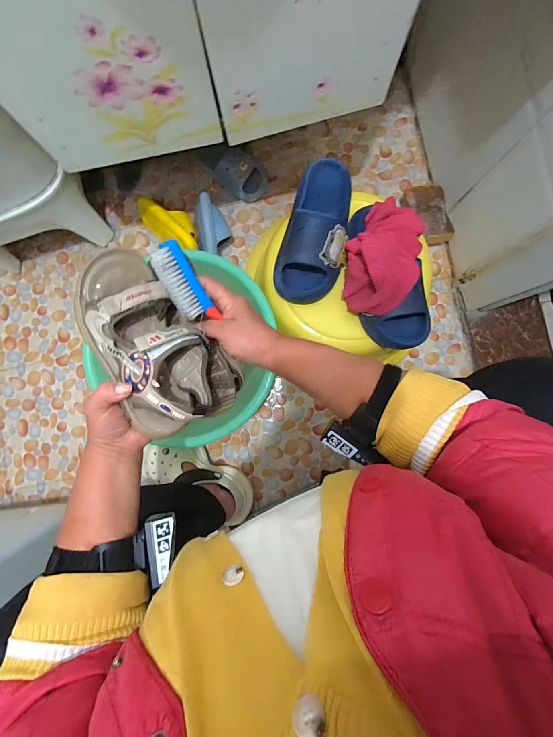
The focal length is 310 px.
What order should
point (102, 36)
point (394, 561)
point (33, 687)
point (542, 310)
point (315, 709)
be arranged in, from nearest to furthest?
point (315, 709) < point (394, 561) < point (33, 687) < point (102, 36) < point (542, 310)

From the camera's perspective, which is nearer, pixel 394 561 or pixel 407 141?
pixel 394 561

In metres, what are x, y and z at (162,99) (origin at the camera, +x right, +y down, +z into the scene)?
(-0.161, -0.380, 0.431)

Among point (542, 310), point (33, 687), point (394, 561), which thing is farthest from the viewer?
point (542, 310)

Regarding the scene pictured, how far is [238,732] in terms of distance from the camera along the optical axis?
0.149 m

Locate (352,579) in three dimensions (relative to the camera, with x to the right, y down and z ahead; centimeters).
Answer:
(4.3, 11.9, 17.3)

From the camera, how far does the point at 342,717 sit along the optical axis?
13.6 cm

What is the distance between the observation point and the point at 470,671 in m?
0.127

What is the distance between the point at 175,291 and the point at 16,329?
71.0 cm

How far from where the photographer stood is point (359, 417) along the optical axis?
348 mm

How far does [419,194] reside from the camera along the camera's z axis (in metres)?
0.709

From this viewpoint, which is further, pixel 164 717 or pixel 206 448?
pixel 206 448

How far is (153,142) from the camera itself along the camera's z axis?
0.495 meters

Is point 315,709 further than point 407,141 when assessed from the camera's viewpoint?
No

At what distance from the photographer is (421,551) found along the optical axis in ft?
0.561

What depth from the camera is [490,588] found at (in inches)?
5.74

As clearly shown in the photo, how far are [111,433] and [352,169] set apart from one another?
0.829 meters

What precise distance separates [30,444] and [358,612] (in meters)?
0.884

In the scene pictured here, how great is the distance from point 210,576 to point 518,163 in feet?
2.448

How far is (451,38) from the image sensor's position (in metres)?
0.617

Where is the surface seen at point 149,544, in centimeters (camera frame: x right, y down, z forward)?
(-13.8, 19.1, 33.1)

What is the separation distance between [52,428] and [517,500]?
917mm

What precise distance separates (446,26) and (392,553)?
96.3cm
